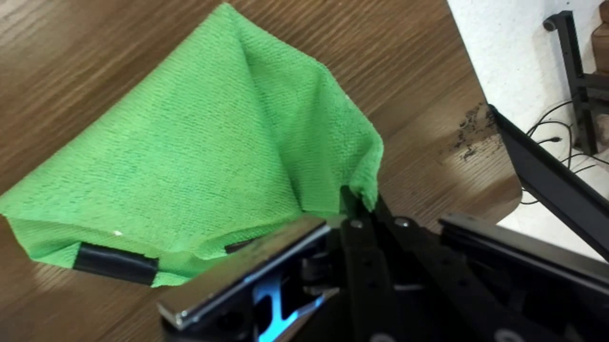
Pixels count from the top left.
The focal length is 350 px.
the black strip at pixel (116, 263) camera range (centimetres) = 23
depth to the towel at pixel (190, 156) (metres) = 0.21
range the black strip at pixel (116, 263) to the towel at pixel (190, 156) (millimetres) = 88
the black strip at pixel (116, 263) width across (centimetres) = 2
